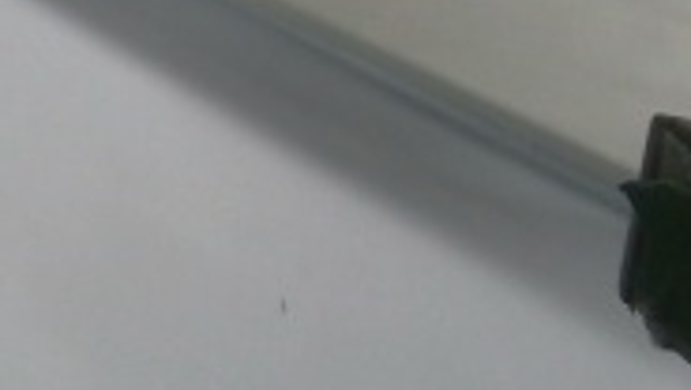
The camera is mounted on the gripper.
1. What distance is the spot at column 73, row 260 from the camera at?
22.9 cm.
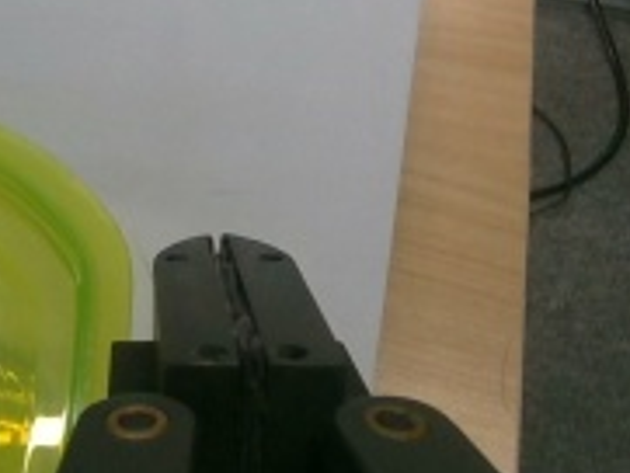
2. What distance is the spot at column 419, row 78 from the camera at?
23.3 cm.
